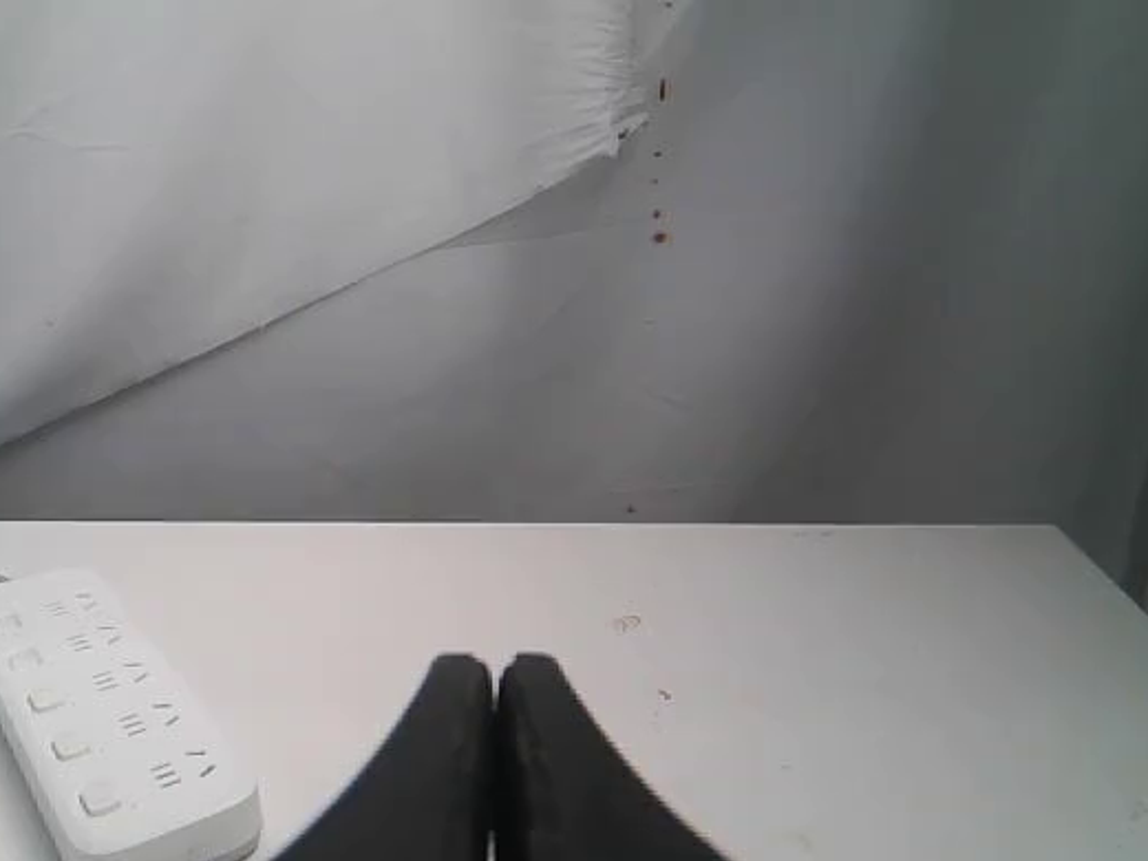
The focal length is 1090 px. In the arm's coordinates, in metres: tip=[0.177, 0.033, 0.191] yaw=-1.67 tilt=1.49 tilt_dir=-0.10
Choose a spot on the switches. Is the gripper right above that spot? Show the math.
Switches: pixel (51, 703)
Going straight down, the gripper lands: below the image
Offset right in the image ~ -0.191 m
Offset up in the image ~ 0.301 m
Image right, in the arm's axes = (cos(yaw), sin(yaw)) = (cos(-1.67), sin(-1.67)) = (-0.099, -0.995)
Image up, in the arm's axes = (-sin(yaw), cos(yaw)) = (0.995, -0.099)
Move = offset right * image right + offset up * image up = -0.191 * (-0.099, -0.995) + 0.301 * (0.995, -0.099) = (0.318, 0.160) m
Goal = tip + move = (0.177, 0.033) + (0.318, 0.160) = (0.495, 0.193) m
Distance to move = sqrt(0.318**2 + 0.160**2) = 0.356 m
Lined up (within 0.02 m)? 0.356 >= 0.02, so no
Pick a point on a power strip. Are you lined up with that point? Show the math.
Power strip: pixel (109, 740)
Going straight down, the gripper lands: below the image
Offset right in the image ~ -0.157 m
Offset up in the image ~ 0.271 m
Image right, in the arm's axes = (cos(yaw), sin(yaw)) = (cos(-1.67), sin(-1.67)) = (-0.099, -0.995)
Image up, in the arm's axes = (-sin(yaw), cos(yaw)) = (0.995, -0.099)
Move = offset right * image right + offset up * image up = -0.157 * (-0.099, -0.995) + 0.271 * (0.995, -0.099) = (0.285, 0.129) m
Goal = tip + move = (0.177, 0.033) + (0.285, 0.129) = (0.462, 0.162) m
Distance to move = sqrt(0.285**2 + 0.129**2) = 0.313 m
Lined up (within 0.02 m)? 0.313 >= 0.02, so no
